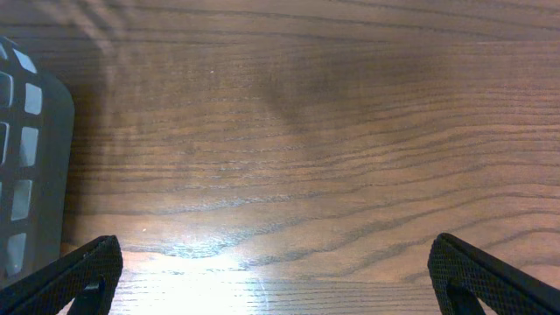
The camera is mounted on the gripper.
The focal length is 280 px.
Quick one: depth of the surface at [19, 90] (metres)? 0.183 m
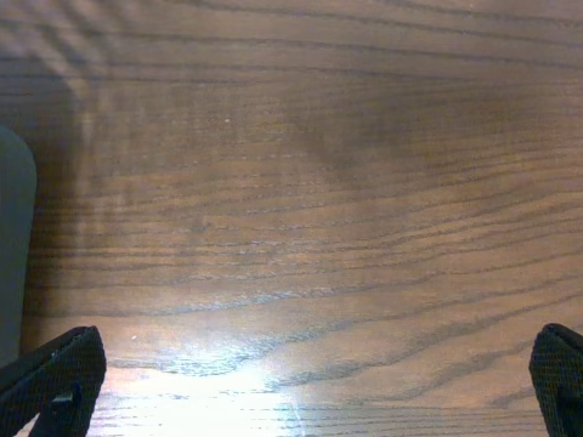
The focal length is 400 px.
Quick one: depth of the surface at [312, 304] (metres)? 0.231 m
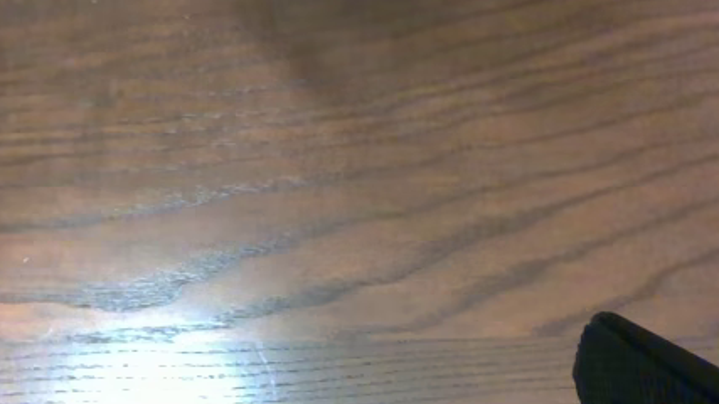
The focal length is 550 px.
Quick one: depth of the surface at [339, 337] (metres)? 0.224 m
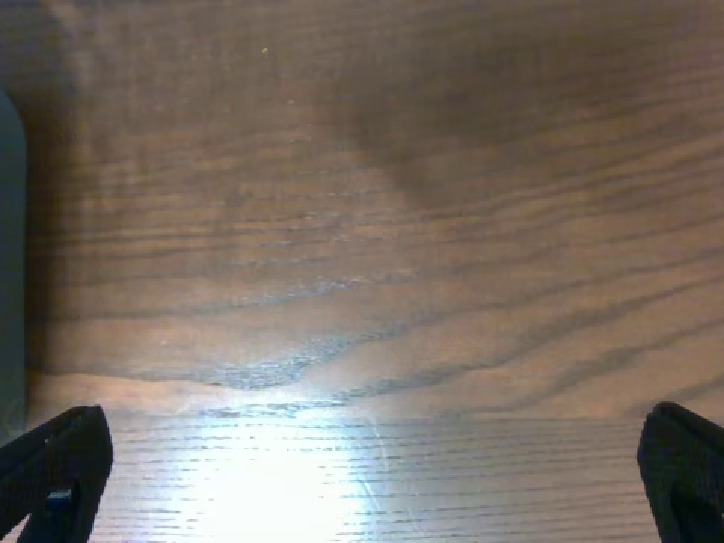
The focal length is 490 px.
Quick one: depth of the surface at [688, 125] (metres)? 0.199 m
